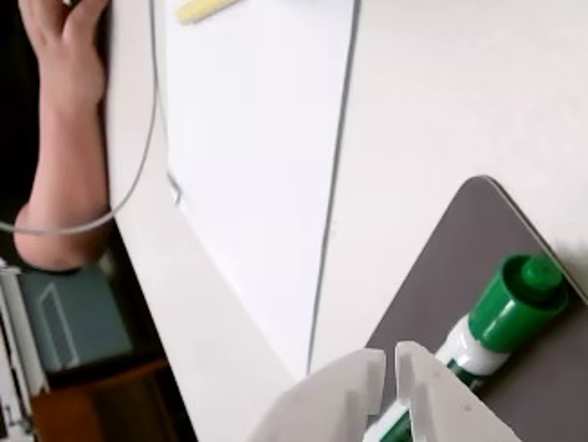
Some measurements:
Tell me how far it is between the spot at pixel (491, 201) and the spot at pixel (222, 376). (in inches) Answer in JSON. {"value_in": 7.6}
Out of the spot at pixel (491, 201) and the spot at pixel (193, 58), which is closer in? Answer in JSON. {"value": "spot at pixel (491, 201)"}
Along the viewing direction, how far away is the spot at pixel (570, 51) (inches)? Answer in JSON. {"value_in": 3.4}
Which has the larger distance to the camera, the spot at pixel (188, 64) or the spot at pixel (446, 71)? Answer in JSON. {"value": "spot at pixel (188, 64)"}
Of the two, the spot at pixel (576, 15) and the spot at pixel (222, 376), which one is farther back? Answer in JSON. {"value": "spot at pixel (222, 376)"}
